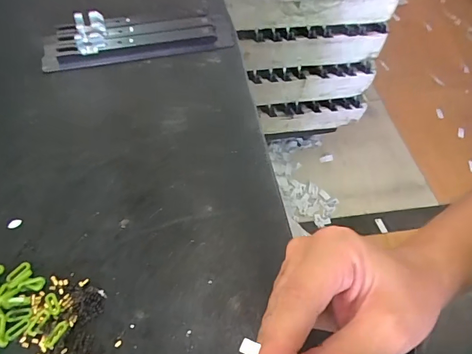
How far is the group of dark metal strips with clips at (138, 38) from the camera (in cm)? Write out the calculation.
Opposite edges: (43, 47), (227, 22)
Actual span ≈ 20.5 cm
Apparent span = √((227 - 43)² + (47 - 22)²) = 186 px
Focal length ≈ 380 px
Distance = focal length · actual span / apparent span = 380 · 20.5 / 186 = 41.9 cm
